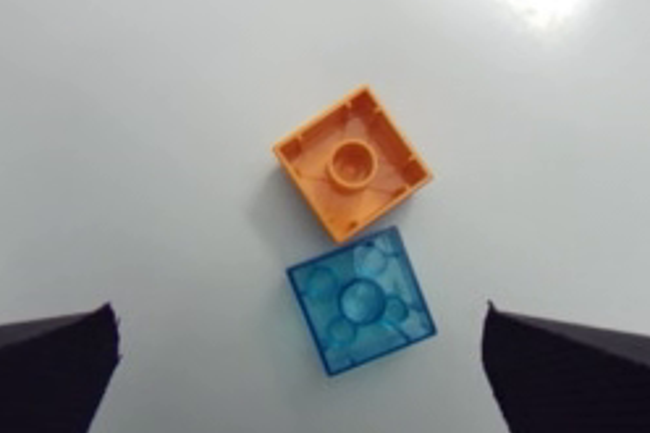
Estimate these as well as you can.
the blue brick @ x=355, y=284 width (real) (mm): 31
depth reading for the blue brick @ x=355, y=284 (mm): 156
